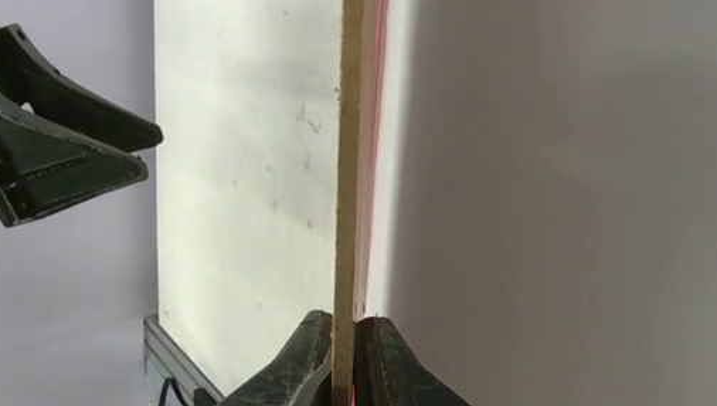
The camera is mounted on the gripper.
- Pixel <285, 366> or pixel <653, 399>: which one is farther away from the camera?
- pixel <653, 399>
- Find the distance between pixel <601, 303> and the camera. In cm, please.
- Its depth is about 29 centimeters.
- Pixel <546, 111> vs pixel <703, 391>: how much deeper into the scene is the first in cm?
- That's about 6 centimeters.
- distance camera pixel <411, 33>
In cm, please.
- Its depth is about 38 centimeters.
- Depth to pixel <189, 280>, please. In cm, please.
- Approximately 72 centimeters.
